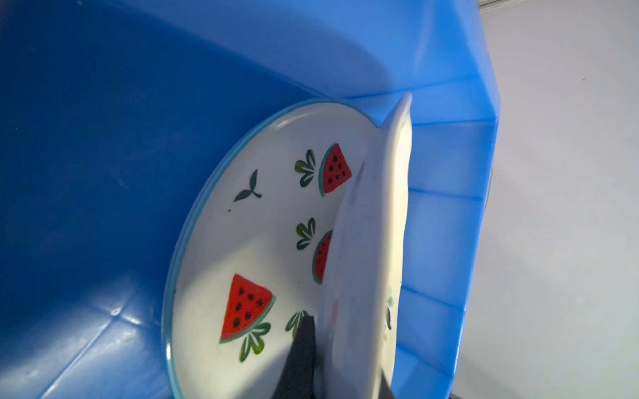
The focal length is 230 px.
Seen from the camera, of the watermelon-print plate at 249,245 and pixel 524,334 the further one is pixel 524,334.
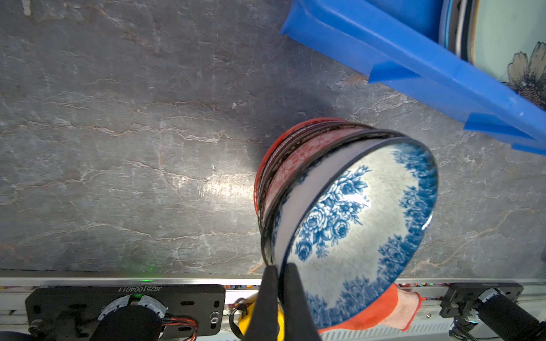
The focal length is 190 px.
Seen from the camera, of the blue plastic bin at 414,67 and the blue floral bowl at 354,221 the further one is the blue floral bowl.
